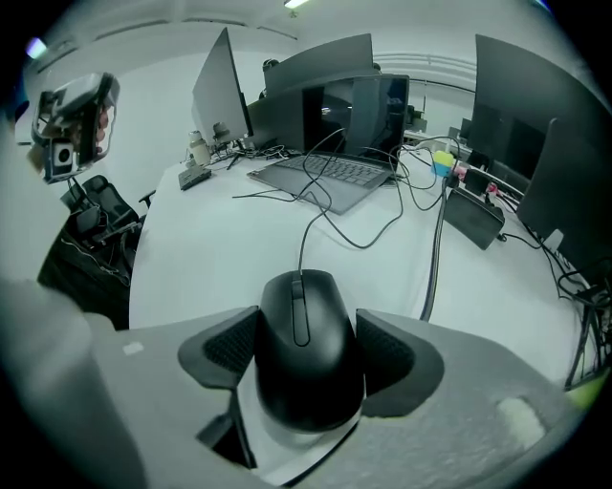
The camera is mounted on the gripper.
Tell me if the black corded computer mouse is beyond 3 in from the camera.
Yes
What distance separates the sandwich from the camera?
Not in frame
